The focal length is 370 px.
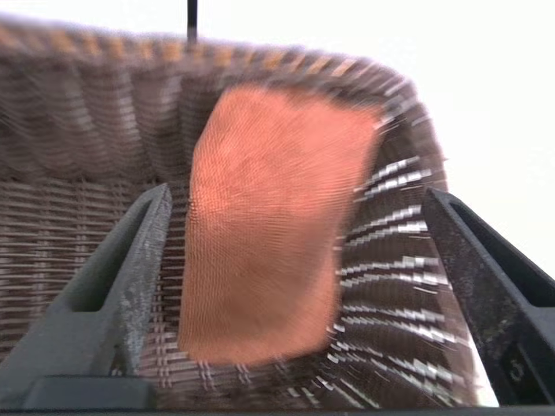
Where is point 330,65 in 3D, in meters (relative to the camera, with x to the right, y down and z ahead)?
(0.025, -0.068, 0.179)

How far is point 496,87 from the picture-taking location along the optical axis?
0.219 metres

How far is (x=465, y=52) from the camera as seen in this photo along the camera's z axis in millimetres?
189

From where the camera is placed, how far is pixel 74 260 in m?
0.216

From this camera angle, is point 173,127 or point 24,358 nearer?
point 24,358

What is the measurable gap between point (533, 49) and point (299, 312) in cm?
17.5

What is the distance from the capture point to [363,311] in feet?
0.676

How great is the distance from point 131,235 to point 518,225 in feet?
1.050

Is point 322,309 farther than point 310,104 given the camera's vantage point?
Yes

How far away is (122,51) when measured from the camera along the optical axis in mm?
155

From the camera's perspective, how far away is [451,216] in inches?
4.34

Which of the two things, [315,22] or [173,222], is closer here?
[315,22]

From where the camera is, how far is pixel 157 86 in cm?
16.8

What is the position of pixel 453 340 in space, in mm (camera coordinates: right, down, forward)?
(73, 55, 155)

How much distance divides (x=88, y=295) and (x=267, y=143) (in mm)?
85

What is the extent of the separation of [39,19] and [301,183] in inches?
5.04

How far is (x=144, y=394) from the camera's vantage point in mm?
60

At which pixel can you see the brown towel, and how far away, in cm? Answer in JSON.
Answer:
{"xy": [268, 230], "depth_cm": 14.7}
